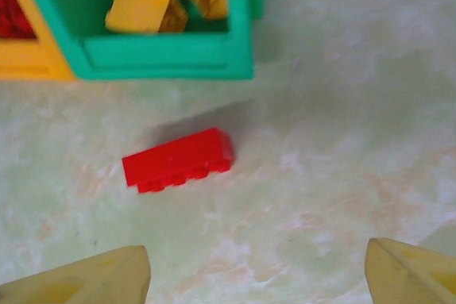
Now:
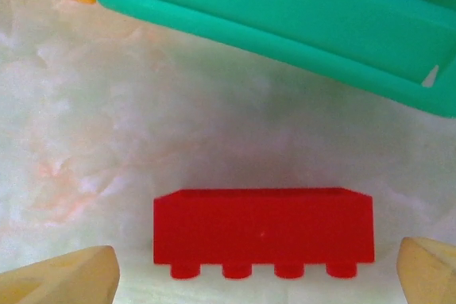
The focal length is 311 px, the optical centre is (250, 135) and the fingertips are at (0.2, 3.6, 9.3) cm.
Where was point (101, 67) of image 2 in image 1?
[94, 111]
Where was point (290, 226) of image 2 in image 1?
[183, 151]
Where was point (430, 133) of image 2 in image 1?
[268, 91]
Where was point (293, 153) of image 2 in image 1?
[198, 124]
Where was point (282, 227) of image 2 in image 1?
[179, 152]
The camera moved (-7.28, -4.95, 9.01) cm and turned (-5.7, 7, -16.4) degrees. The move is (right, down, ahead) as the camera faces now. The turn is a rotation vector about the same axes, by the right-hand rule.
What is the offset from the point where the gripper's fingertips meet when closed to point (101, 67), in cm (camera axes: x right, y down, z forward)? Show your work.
Match in image 1: (94, 111)
Lens distortion: small
Corrected for the turn = (94, 111) rotated by (5.7, -7, 16.4) degrees = (59, 24)
Parallax in y = 24 − 67 = -43 px
Pixels from centre = 24 − 135 = -111 px
Depth = (focal length × move down − pixels from centre × move ahead) ÷ parallax = (311 × (-4.95) − (-111) × 9.01) ÷ (-43) = (-1539.45 − (-1000.11)) ÷ (-43) = -539.34 ÷ (-43) = 12.5 cm
Right of the camera = (x − centre x) × depth ÷ focal length = (101 − 250) × 12.5 ÷ 311 = -6.0 cm
Down from the camera = (y − centre y) × depth ÷ focal length = (67 − 135) × 12.5 ÷ 311 = -2.7 cm
Offset = (right, down, depth) − fingertips = (-6.0, -2.7, 12.5) − (0.2, 3.6, 9.3) = (-6.2, -6.3, 3.2) cm
Between the fingers? no
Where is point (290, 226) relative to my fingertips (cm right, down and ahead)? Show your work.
Match in image 1: (183, 151)
Lens distortion: small
Corrected for the turn = (183, 151) rotated by (5.7, -7, 16.4) degrees = (145, 95)
Parallax in x = 145 − 290 = -145 px
Pixels from centre = 145 − 250 = -105 px
Depth = (focal length × move right − pixels from centre × move ahead) ÷ parallax = (311 × (-7.28) − (-105) × 9.01) ÷ (-145) = (-2264.08 − (-946.05)) ÷ (-145) = -1318.03 ÷ (-145) = 9.1 cm
Right of the camera = (x − centre x) × depth ÷ focal length = (290 − 250) × 9.1 ÷ 311 = 1.2 cm
Down from the camera = (y − centre y) × depth ÷ focal length = (226 − 135) × 9.1 ÷ 311 = 2.7 cm
Offset = (right, down, depth) − fingertips = (1.2, 2.7, 9.1) − (0.2, 3.6, 9.3) = (1.0, -0.9, -0.2) cm
Between the fingers? yes
